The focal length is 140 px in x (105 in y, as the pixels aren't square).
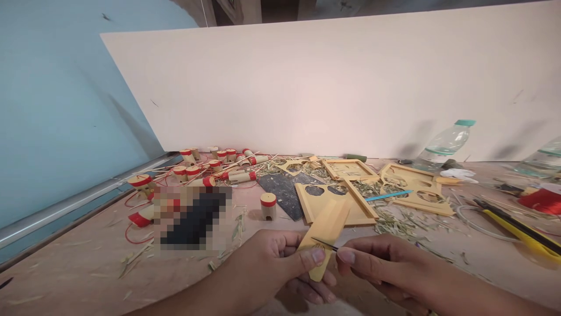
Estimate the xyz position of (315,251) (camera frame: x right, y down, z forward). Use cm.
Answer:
(4.6, 15.0, 16.4)

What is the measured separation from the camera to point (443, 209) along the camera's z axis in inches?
11.80

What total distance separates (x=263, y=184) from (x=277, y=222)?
13.4cm

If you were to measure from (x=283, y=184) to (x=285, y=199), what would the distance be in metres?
0.063

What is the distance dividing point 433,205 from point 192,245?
511 mm

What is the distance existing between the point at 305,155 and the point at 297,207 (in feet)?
0.931

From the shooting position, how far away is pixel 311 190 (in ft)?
1.179

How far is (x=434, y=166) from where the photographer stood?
44.3 centimetres

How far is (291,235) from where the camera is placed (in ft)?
0.594

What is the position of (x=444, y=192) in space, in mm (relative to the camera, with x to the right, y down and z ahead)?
(442, 121, 359)

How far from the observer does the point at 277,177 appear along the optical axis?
0.415 m

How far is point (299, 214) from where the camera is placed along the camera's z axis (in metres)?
0.288

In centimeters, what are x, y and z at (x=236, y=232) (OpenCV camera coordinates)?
(-7.8, 18.7, 25.5)

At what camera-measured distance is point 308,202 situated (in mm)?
305

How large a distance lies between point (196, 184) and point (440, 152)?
0.706 metres

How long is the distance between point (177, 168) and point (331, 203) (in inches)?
15.93

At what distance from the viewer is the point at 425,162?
0.453 m

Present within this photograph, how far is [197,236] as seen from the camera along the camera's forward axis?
249 mm
